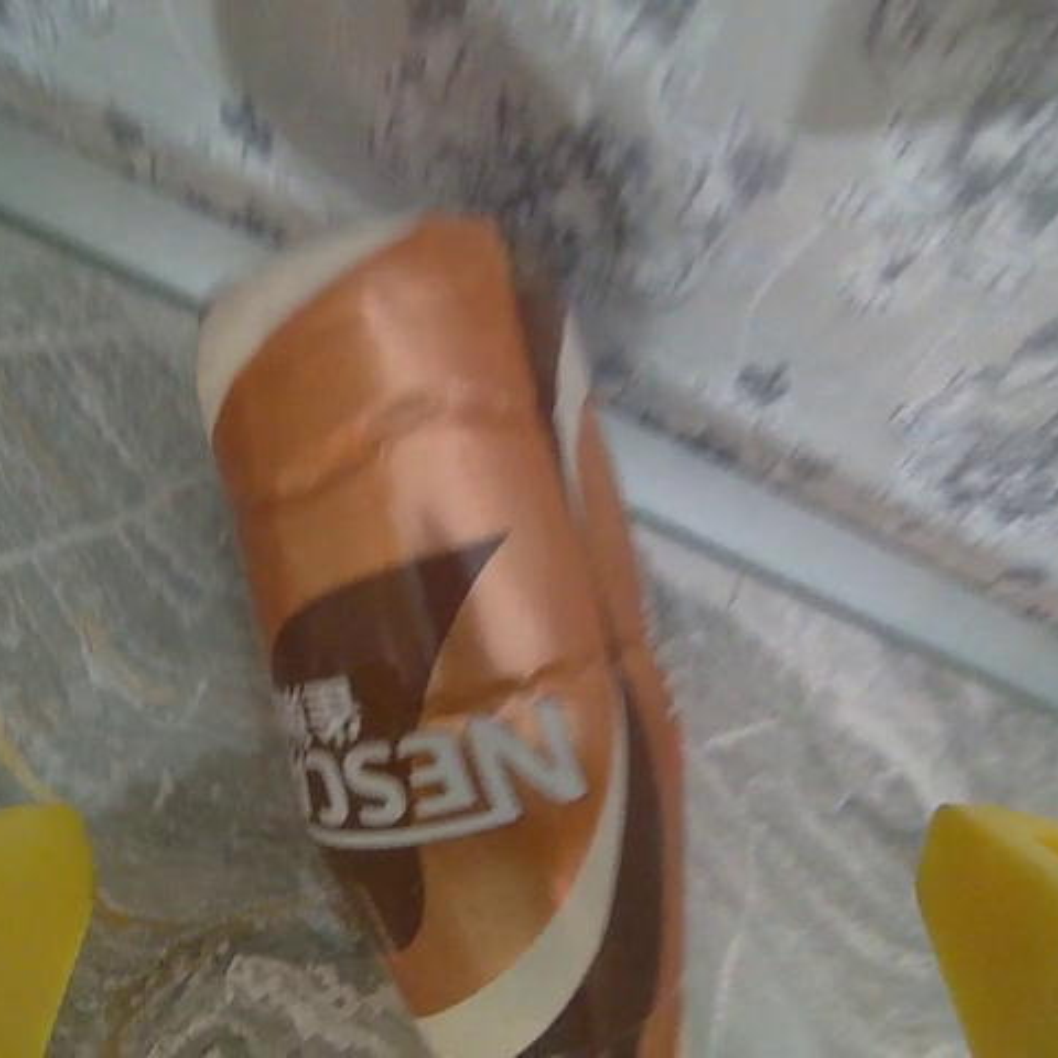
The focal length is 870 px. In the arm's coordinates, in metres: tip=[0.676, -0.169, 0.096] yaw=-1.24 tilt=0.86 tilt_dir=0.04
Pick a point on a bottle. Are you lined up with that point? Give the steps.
Bottle: pixel (437, 662)
Spot straight below the gripper: (479, 856)
Gap right in the picture ≈ -0.007 m
Gap up in the picture ≈ 0.022 m
Picture right, in the arm's axes = (cos(yaw), sin(yaw)) = (cos(-1.24), sin(-1.24)) = (0.325, -0.946)
Picture up, in the arm's axes = (-sin(yaw), cos(yaw)) = (0.946, 0.325)
Move = gap right · picture right + gap up · picture up = -0.007 · (0.325, -0.946) + 0.022 · (0.946, 0.325) = (0.019, 0.014) m
New position = tip + move = (0.676, -0.169) + (0.019, 0.014) = (0.695, -0.155) m
Distance to move = √(0.019² + 0.014²) = 0.024 m
Lined up (within 0.02 m)? 0.024 ≥ 0.02, so no
